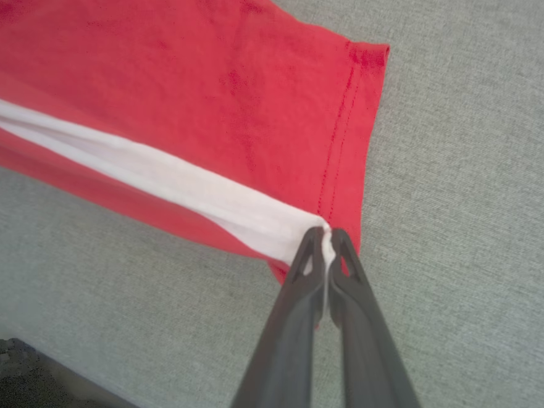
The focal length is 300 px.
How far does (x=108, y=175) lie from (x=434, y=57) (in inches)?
6.99

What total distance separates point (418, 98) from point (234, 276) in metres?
0.134

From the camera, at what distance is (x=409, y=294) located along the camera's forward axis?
0.450 feet

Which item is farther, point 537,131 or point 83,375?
point 83,375

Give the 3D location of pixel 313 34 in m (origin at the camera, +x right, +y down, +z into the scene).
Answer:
(0.023, -0.093, 0.167)

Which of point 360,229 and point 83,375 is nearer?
point 360,229

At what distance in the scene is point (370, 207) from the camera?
148mm

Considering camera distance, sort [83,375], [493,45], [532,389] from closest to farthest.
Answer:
[532,389]
[493,45]
[83,375]

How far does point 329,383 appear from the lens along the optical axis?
0.141 meters

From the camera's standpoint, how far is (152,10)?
18.9cm

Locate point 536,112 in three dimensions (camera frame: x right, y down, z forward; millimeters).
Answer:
(138, -48, 141)

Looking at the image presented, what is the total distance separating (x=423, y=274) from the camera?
137mm

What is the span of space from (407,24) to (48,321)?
262 millimetres

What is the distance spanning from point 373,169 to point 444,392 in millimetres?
110

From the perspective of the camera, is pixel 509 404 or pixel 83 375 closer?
pixel 509 404

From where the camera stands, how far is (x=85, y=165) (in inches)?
6.27

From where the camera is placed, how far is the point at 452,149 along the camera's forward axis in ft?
0.475

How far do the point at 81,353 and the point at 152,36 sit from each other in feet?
0.595

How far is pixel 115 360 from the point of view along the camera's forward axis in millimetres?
172

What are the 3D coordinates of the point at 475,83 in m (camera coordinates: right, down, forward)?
(0.108, -0.065, 0.150)

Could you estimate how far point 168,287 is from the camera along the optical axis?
6.55 inches

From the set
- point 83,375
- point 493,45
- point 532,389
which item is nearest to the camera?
point 532,389

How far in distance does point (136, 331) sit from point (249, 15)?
0.603ft
